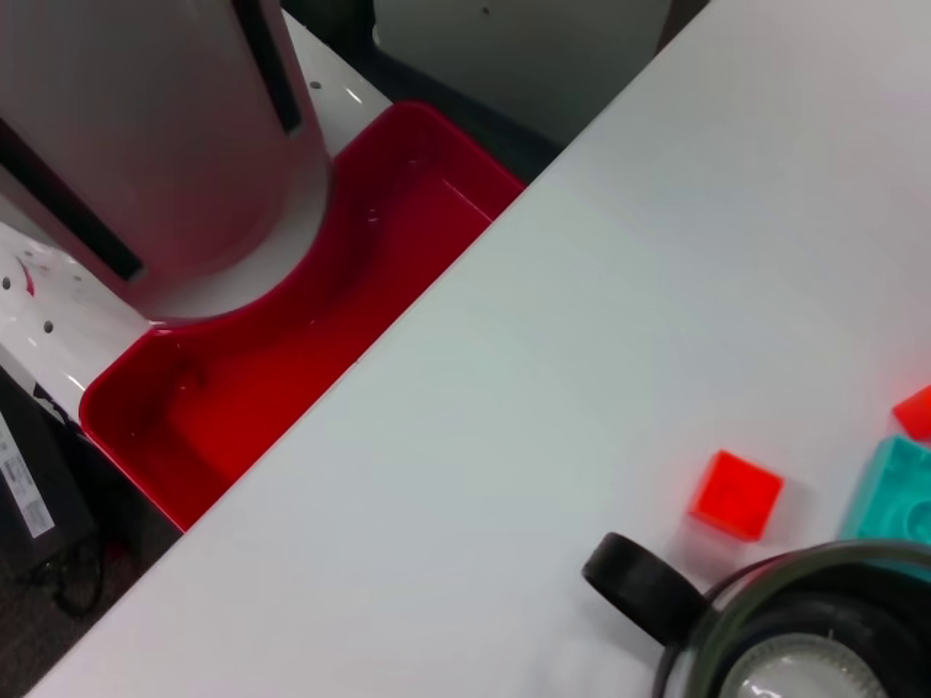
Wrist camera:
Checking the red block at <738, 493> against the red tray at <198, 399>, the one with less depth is the red block.
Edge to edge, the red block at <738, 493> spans 0.6 in.
